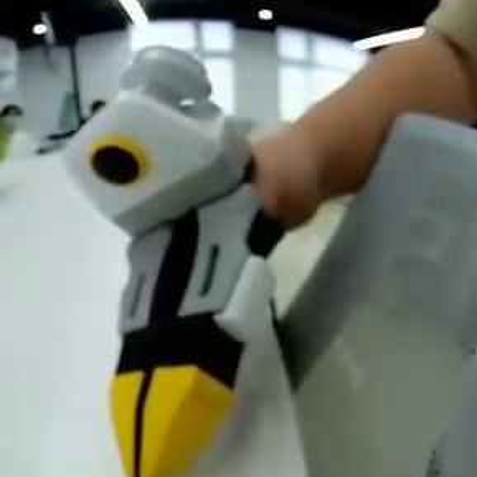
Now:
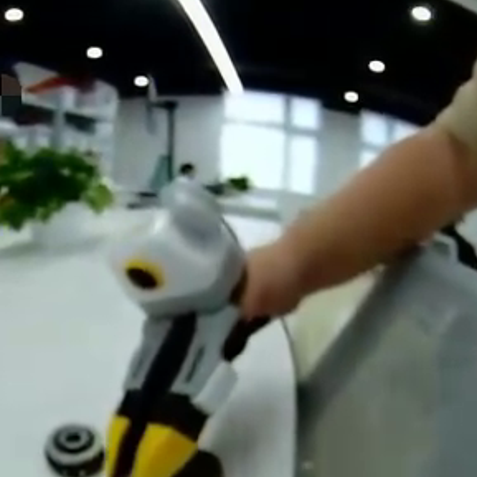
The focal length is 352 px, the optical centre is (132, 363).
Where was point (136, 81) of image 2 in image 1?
[34, 30]
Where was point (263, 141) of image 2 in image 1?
hidden
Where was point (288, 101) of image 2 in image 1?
[197, 26]
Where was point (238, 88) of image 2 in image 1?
[143, 19]
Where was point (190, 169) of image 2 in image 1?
[101, 106]
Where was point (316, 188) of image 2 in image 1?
[237, 111]
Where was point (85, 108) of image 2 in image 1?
out of view
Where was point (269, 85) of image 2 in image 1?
[177, 12]
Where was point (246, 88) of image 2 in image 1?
[152, 18]
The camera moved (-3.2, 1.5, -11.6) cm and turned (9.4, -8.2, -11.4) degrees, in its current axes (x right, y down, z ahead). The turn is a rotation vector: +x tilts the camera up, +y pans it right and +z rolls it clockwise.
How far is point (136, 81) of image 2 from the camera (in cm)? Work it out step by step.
Same point in image 1: (34, 30)
Lens distortion: too large to triangulate
Depth ≈ 386.6 cm
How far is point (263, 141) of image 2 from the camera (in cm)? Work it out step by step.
Same point in image 1: hidden, so can't triangulate
Depth ≈ 387.9 cm
